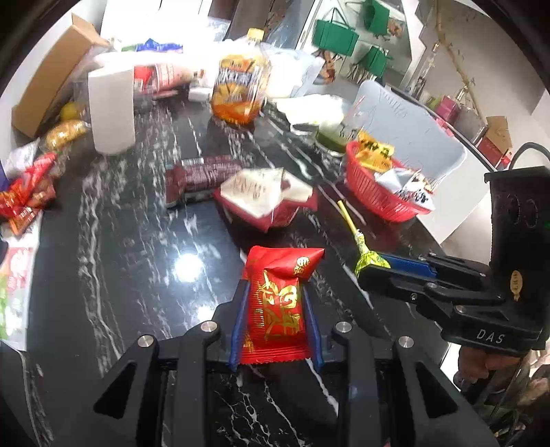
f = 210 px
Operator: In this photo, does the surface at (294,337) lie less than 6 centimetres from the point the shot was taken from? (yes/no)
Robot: No.
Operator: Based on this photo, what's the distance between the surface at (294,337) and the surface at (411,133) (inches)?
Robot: Somewhere around 28.1 inches.
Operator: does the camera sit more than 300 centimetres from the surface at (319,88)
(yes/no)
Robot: No.
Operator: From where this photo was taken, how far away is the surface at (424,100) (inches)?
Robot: 43.0 inches.
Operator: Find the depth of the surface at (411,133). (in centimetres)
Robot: Somewhere near 52.4 centimetres.
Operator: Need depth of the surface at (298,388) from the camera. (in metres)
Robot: The depth is 0.129 metres.
